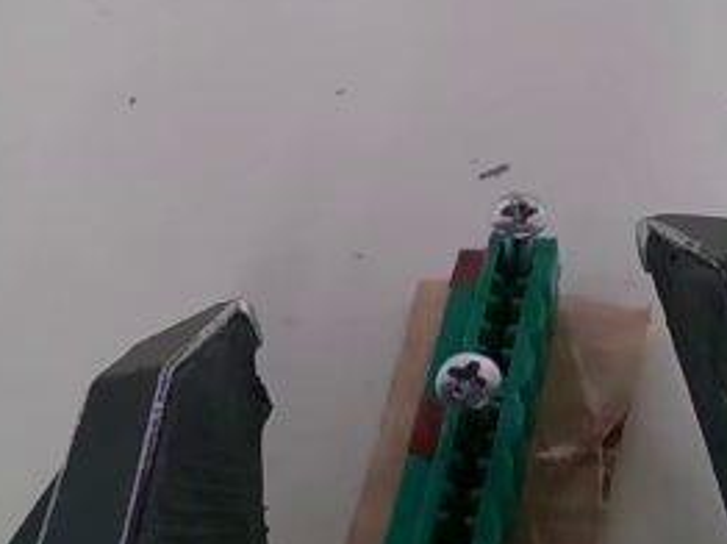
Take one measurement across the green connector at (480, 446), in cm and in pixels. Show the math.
Actual span ≈ 1.1 cm
Opposite edges: (415, 434), (527, 455)
Apparent span = √((527 - 415)² + (455 - 434)²) = 114 px
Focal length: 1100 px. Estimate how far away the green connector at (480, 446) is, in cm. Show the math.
Depth = focal length × actual span / apparent span = 1100 × 1.1 / 114 = 10.6 cm
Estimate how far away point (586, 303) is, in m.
0.128
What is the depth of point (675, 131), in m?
0.144
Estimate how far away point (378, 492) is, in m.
0.117
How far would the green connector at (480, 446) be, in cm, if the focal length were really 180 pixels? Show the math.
Depth = focal length × actual span / apparent span = 180 × 1.1 / 114 = 1.7 cm
